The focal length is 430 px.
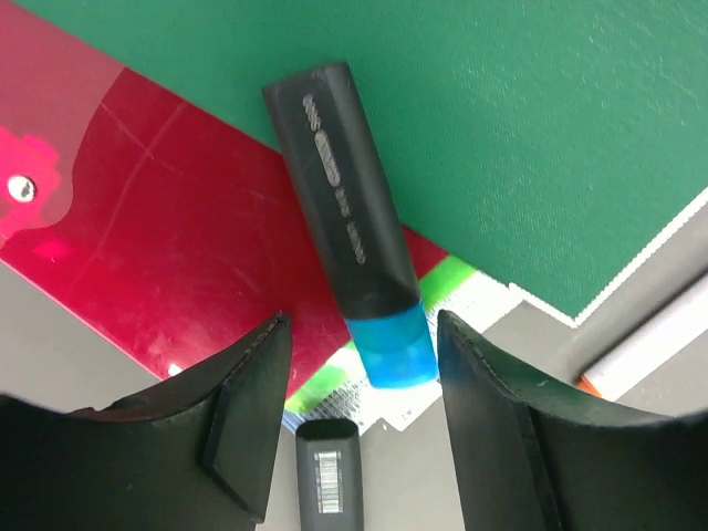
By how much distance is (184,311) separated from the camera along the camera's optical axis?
0.481 feet

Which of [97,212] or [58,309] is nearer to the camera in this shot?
[97,212]

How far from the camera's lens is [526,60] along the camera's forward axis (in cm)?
10.5

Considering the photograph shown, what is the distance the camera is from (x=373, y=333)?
0.13m

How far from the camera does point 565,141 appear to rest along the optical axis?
0.11m

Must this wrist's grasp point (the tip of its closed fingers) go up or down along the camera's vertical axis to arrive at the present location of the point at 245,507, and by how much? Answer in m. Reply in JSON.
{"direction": "down", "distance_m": 0.034}

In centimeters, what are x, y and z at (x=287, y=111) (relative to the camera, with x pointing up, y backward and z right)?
(3.9, -10.8, -1.8)

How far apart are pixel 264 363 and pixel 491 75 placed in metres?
0.09

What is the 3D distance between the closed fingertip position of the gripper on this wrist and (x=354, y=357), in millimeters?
20

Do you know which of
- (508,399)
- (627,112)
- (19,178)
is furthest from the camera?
(19,178)

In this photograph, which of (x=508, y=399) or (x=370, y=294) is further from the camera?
(x=370, y=294)

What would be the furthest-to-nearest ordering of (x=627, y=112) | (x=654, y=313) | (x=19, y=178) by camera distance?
(x=654, y=313) > (x=19, y=178) > (x=627, y=112)

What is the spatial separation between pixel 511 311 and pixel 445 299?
0.03 m

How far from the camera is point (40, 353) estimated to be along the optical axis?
16.8 cm

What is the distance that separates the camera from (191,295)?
0.14 meters

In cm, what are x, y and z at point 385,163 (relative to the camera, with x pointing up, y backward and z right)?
(2.9, -12.3, 0.7)

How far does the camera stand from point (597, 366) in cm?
16.3

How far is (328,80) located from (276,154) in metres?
0.03

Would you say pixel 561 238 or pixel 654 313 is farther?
pixel 654 313

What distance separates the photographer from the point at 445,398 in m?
0.13

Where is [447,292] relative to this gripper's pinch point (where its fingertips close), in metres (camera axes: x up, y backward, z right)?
(0.010, -0.003, 0.030)

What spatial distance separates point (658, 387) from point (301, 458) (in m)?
0.14

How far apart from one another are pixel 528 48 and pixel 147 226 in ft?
0.39

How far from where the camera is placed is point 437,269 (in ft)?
0.48

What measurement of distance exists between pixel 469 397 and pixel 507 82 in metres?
0.08

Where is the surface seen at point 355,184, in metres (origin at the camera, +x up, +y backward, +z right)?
(0.021, -0.113, -0.001)

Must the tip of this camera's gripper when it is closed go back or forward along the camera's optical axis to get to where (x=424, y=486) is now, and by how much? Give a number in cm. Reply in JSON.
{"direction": "forward", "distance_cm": 4.1}
